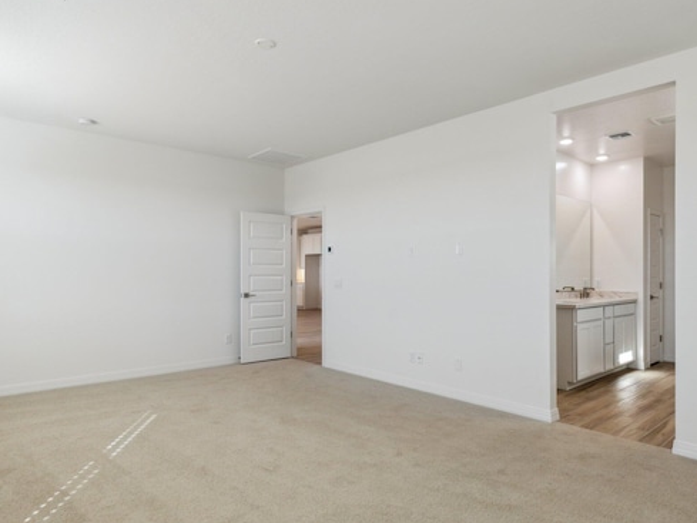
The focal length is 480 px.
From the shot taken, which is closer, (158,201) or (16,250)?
(16,250)

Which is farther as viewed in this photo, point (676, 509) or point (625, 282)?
point (625, 282)

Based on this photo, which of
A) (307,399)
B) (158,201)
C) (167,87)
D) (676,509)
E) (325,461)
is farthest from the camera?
(158,201)

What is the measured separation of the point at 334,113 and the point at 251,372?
3251mm

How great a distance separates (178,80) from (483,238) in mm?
2979

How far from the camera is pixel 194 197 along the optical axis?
242 inches

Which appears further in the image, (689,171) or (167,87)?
(167,87)

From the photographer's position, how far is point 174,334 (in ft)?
19.5

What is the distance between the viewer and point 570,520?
94.0 inches

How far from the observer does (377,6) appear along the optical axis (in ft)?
9.05

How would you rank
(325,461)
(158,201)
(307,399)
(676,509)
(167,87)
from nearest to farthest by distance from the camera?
1. (676,509)
2. (325,461)
3. (167,87)
4. (307,399)
5. (158,201)

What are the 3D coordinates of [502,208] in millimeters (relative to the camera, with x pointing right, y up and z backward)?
(1405, 481, -4349)

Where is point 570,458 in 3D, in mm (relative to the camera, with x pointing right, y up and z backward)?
(1490, -1317, -3192)

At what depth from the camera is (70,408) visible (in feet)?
14.3

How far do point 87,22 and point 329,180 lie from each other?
3.68 m

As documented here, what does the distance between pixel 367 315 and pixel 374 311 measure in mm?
138

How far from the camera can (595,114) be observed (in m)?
4.50

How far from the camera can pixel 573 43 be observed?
3.18 m

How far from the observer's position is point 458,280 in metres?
4.71

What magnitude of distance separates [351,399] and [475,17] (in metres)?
3.43

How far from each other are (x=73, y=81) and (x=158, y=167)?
1994 mm

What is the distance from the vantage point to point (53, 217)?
16.7 ft

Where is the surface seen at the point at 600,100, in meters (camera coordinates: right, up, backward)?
(1.95, 1.25, -3.69)
